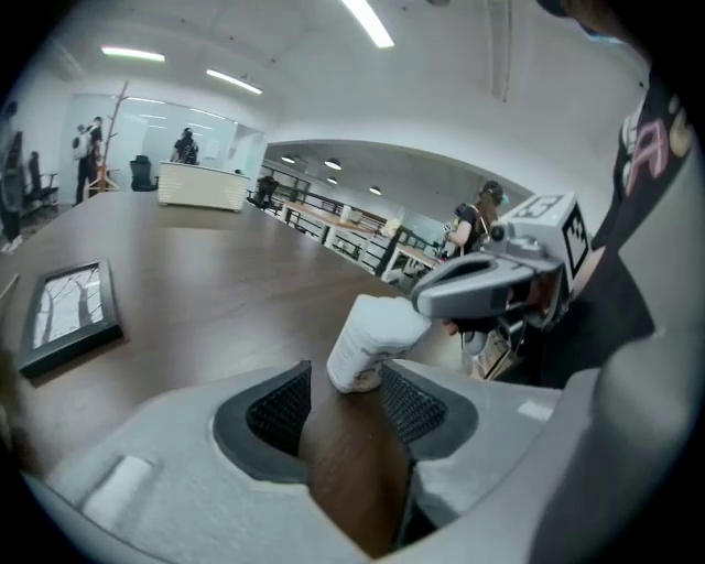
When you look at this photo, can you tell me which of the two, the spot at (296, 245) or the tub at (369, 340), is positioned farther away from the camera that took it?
spot at (296, 245)
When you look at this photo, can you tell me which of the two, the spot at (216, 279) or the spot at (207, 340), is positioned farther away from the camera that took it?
spot at (216, 279)
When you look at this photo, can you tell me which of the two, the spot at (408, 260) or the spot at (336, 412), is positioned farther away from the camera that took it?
spot at (408, 260)
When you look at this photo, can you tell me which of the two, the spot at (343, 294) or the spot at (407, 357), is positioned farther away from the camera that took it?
spot at (343, 294)
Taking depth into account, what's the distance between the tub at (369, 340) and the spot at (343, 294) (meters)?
0.201
